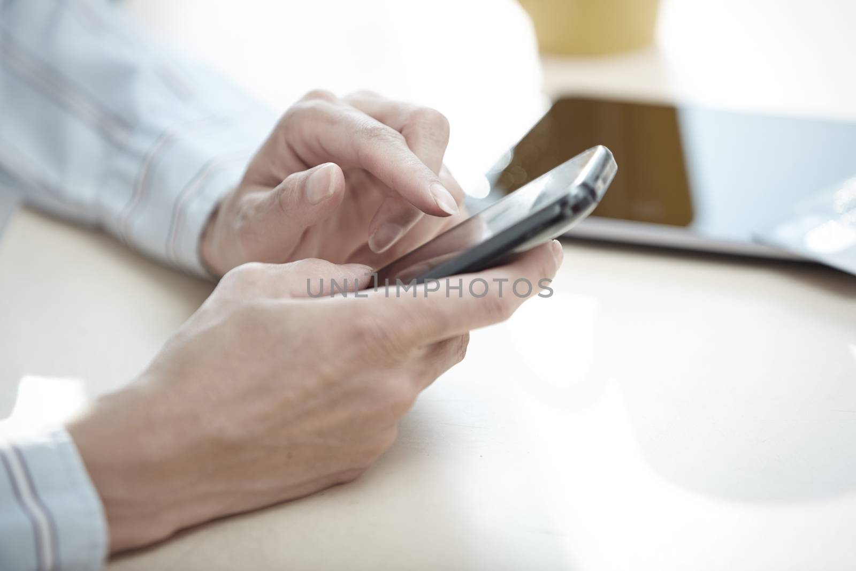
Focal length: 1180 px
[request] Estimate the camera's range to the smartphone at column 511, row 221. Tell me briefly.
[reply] Roughly 41.6 cm.
